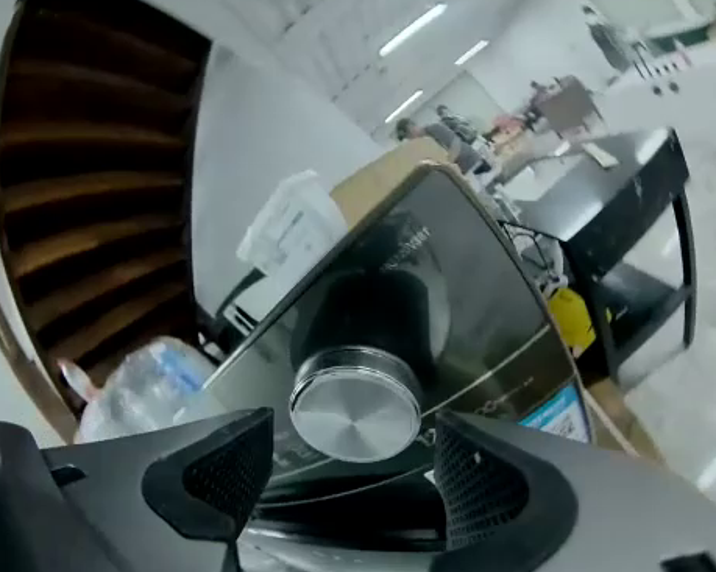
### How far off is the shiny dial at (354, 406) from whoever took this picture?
9.6 cm

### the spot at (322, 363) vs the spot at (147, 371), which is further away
the spot at (147, 371)

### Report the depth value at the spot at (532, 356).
9.9 cm

